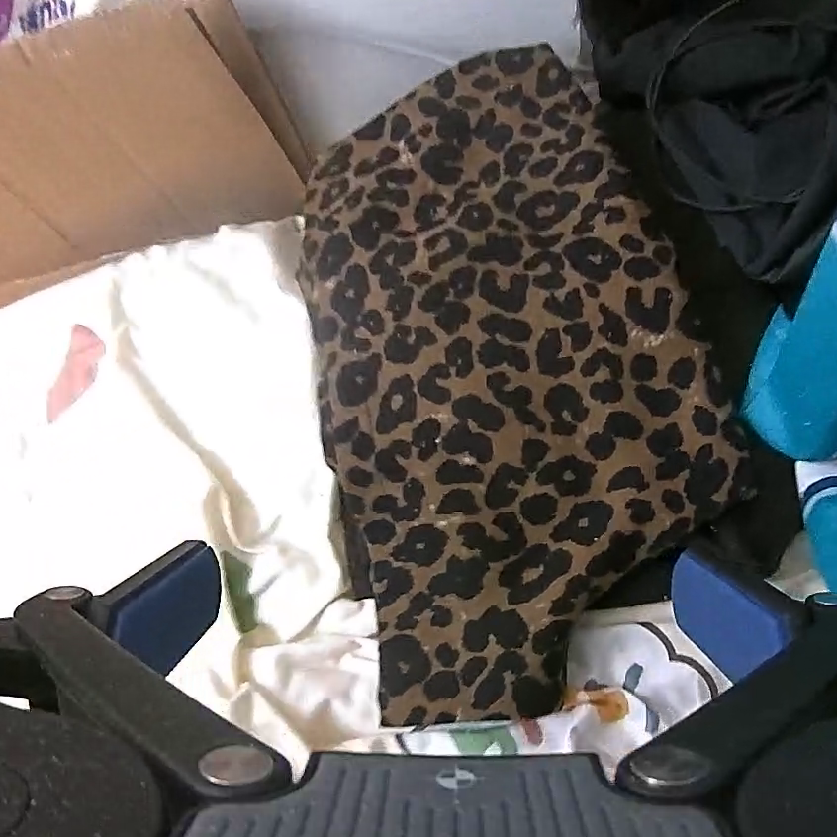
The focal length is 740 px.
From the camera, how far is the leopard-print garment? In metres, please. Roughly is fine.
0.35
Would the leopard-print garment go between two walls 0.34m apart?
yes
